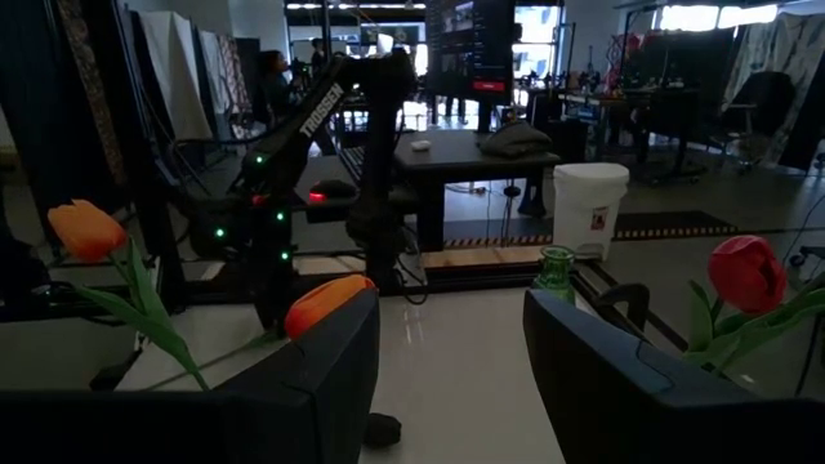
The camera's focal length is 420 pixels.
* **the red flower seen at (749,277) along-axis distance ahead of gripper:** 0.085 metres.
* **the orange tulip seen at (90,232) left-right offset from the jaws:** Left by 0.238 metres.
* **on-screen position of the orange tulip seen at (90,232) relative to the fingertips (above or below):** Above.
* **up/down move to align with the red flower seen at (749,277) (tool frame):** Down by 0.035 metres.
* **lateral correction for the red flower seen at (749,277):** Right by 0.150 metres.
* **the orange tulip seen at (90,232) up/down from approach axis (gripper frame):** Down by 0.046 metres.
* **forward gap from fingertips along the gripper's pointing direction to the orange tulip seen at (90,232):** 0.175 metres.
